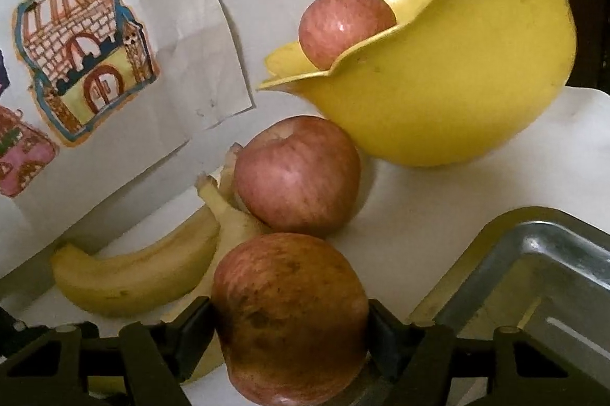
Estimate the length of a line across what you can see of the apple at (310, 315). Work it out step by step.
Actual span ≈ 4.9 cm
Opposite edges: (218, 334), (368, 304)
Span in the image = sqrt((368 - 218)^2 + (334 - 304)^2) = 153 px
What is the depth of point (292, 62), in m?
0.257
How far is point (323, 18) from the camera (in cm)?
22.3
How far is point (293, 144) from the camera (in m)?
0.189
